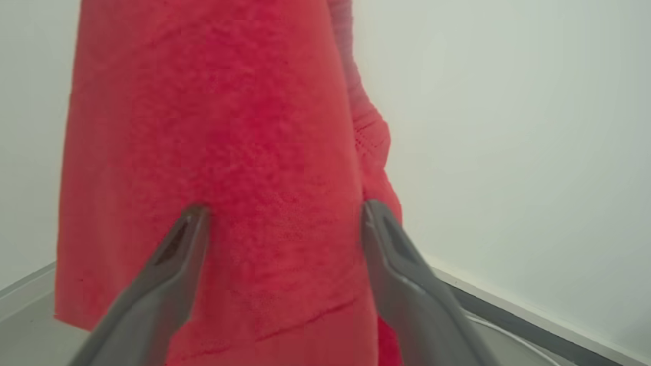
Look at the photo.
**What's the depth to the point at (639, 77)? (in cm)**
48.0 cm.

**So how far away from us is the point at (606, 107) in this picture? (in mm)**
514 mm.

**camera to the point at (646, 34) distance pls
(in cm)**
46.0 cm.

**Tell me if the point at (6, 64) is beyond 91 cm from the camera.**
No.

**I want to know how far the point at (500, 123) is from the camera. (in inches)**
23.6 in.

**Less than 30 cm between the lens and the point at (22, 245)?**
No.

